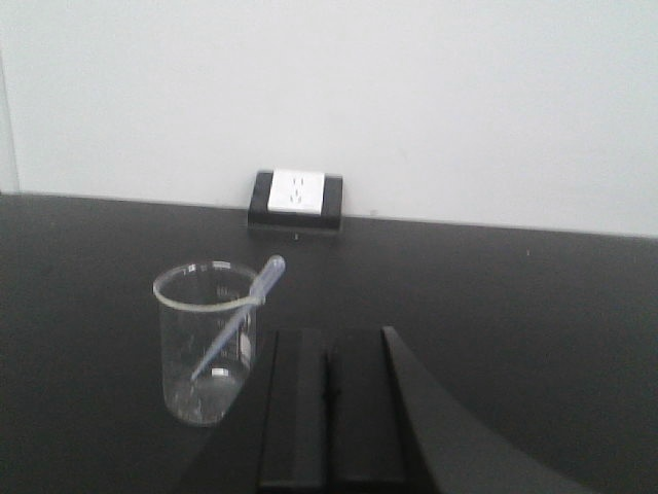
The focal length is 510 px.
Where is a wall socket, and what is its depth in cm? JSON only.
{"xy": [297, 196], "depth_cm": 81.4}
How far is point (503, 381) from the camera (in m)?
0.446
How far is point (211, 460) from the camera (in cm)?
7.3
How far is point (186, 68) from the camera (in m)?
0.816
